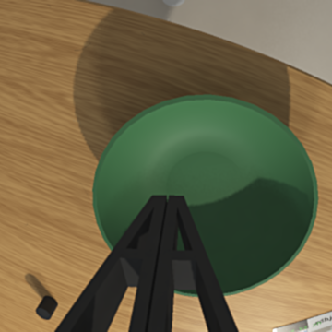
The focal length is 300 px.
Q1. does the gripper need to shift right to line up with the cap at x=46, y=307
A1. No.

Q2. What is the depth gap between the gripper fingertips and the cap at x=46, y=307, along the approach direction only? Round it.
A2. About 7 centimeters.

